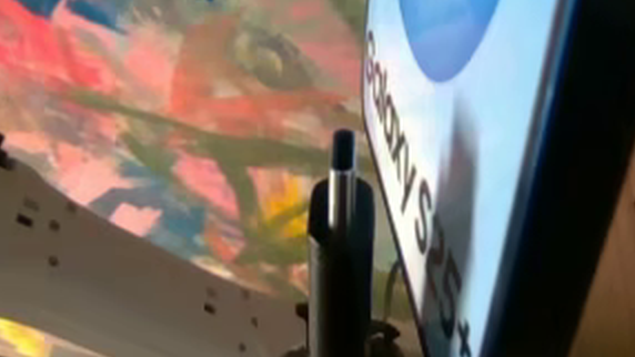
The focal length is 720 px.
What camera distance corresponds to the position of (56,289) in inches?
13.43

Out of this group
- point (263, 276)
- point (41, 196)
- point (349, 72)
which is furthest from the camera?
point (263, 276)

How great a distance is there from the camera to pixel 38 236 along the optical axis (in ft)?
1.10

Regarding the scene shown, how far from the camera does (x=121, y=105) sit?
45.12 inches

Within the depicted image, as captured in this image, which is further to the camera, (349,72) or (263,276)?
(263,276)

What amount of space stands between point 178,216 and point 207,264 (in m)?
0.19

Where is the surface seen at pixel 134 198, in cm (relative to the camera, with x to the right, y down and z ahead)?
(-34.7, 3.7, 137.5)

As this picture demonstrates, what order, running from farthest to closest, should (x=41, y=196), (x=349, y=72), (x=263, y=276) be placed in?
(x=263, y=276) → (x=349, y=72) → (x=41, y=196)

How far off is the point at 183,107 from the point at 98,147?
0.21 metres

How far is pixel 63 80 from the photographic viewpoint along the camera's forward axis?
1112mm

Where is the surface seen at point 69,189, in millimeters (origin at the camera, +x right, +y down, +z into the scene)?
(-466, 20, 1363)

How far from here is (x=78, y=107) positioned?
116.0cm

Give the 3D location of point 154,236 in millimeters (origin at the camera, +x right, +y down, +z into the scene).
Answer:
(-332, 116, 1482)

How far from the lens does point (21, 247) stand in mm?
331

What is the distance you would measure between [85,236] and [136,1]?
0.68 m

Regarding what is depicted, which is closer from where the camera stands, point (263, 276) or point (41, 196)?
point (41, 196)

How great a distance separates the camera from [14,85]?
1.13 metres

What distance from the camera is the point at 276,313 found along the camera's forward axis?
16.03 inches

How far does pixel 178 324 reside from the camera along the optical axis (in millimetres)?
372

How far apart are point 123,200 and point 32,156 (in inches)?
7.34

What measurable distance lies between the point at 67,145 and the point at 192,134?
0.23 m

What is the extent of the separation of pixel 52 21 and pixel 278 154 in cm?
41.6
